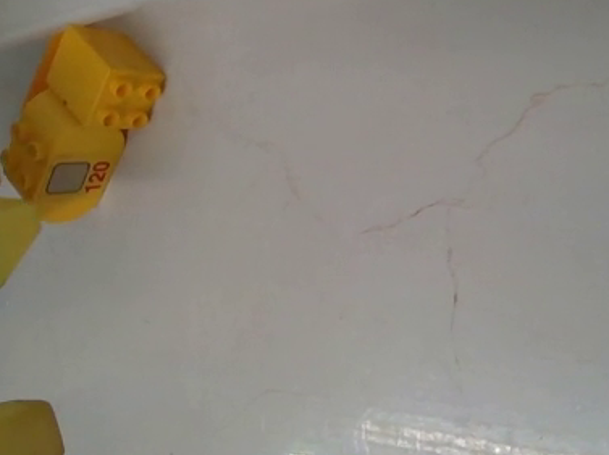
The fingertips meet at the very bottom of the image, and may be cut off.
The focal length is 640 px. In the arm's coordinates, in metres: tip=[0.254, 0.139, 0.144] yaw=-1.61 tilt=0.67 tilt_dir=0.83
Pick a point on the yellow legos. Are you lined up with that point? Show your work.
Yellow legos: at (86, 120)
Where the gripper would land if lowered vertically: (581, 294)
Offset right in the picture: about -0.212 m
Offset up in the picture: about 0.063 m
Picture right, in the arm's axes = (cos(yaw), sin(yaw)) = (cos(-1.61), sin(-1.61)) = (-0.039, -0.999)
Picture up, in the arm's axes = (-sin(yaw), cos(yaw)) = (0.999, -0.039)
Move = offset right * picture right + offset up * picture up = -0.212 * (-0.039, -0.999) + 0.063 * (0.999, -0.039) = (0.071, 0.209) m
Target = tip + move = (0.254, 0.139) + (0.071, 0.209) = (0.325, 0.348) m
Length of the move = sqrt(0.071^2 + 0.209^2) = 0.221 m
Lined up (within 0.02 m)? 0.221 >= 0.02, so no
